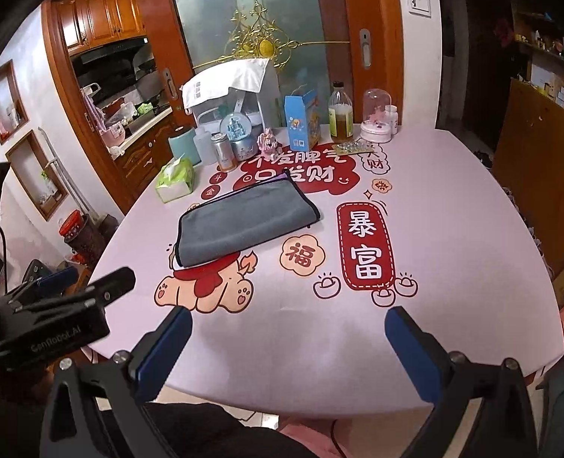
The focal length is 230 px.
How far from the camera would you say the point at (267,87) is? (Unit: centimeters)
69.1
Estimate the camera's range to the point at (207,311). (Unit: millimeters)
360
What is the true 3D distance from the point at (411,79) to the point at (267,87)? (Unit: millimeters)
534
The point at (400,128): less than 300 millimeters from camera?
No
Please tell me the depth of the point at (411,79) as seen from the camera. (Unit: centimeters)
61.8
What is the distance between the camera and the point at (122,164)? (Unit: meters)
1.287
